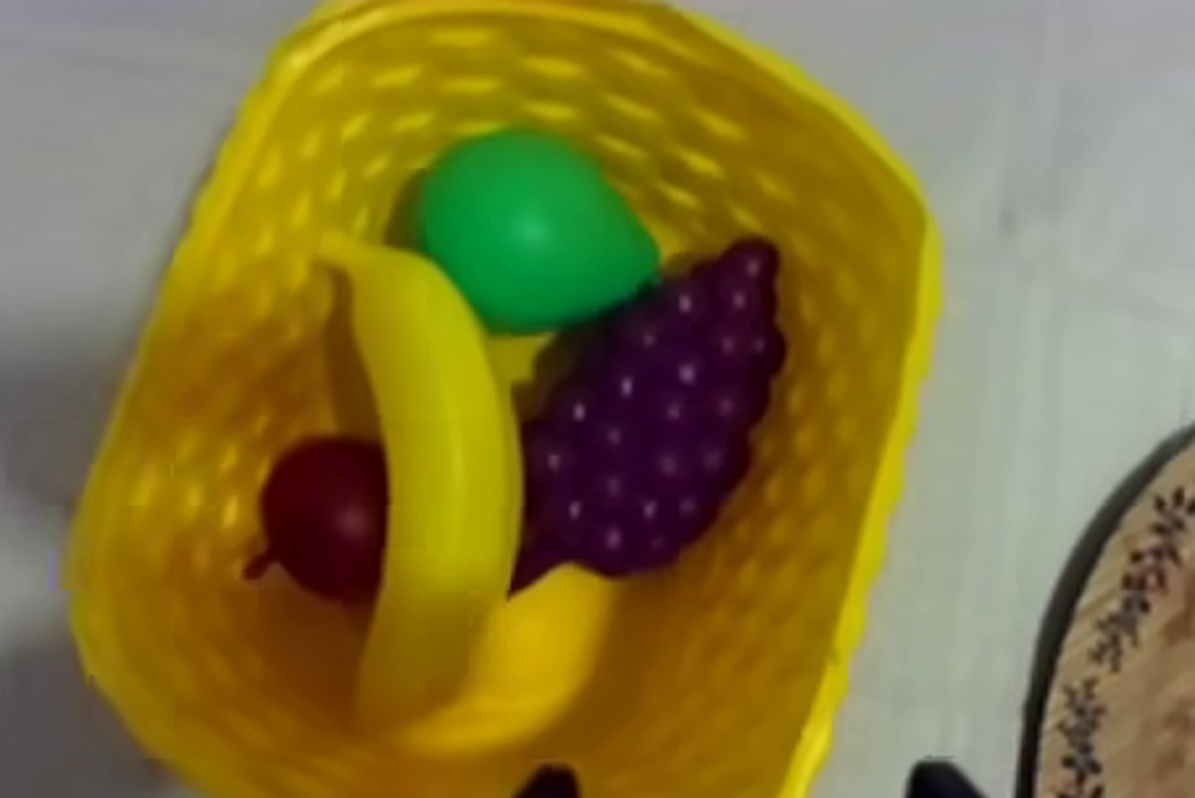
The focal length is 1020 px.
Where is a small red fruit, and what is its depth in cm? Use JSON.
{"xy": [325, 514], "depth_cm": 27.8}
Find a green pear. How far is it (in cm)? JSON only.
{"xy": [527, 222], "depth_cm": 28.8}
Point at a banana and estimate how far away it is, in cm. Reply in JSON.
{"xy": [446, 501], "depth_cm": 25.7}
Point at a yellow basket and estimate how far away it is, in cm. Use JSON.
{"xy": [890, 475], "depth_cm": 25.3}
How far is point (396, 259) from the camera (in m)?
0.272
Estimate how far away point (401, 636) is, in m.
0.263
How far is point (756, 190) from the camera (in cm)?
29.9
